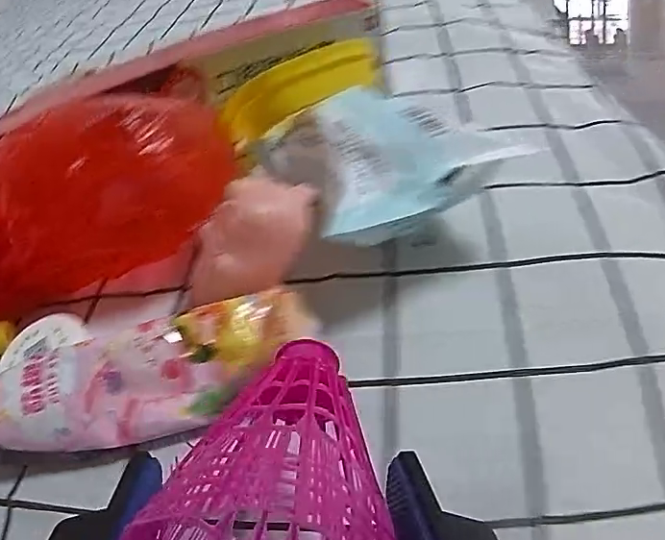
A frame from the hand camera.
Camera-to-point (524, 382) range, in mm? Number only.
166
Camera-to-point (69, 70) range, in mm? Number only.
494
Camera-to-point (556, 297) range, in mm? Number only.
188
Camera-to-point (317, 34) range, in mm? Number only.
283
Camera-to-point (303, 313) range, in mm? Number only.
180
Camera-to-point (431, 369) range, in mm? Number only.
176
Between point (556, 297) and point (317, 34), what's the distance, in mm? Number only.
179
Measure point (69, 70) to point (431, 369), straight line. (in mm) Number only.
473
